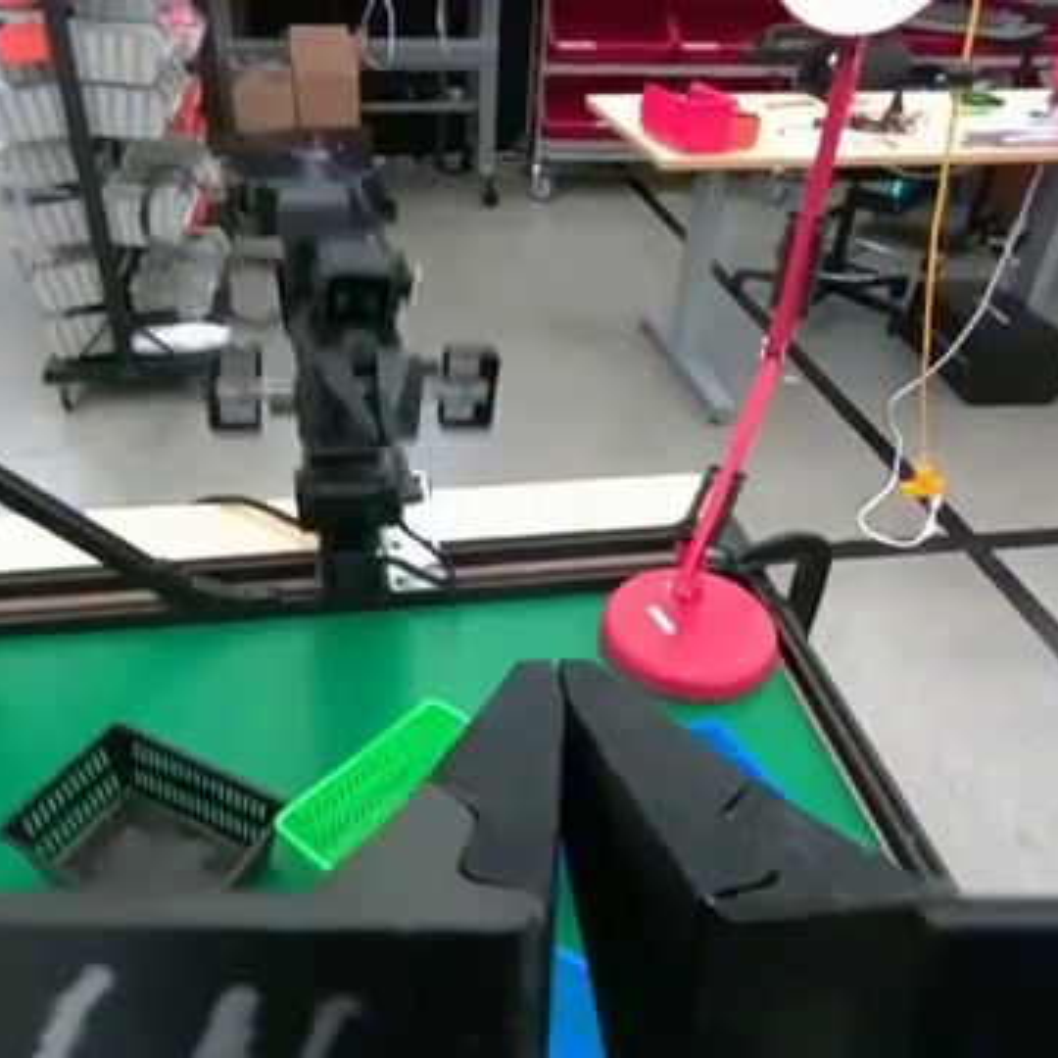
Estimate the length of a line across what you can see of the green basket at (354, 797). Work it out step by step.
Physical size ≈ 16.1 cm
Opposite edges: (277, 865), (456, 712)
Size in pixels = sqrt((456 - 277)^2 + (865 - 712)^2) = 235 px
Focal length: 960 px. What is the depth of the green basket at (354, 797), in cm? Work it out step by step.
Depth = focal length * physical size / size in pixels = 960 * 16.1 / 235 = 65.8 cm
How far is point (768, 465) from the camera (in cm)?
263.1
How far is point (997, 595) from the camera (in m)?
2.186
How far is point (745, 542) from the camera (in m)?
0.883
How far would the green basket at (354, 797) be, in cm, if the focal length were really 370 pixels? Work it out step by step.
Depth = focal length * physical size / size in pixels = 370 * 16.1 / 235 = 25.3 cm
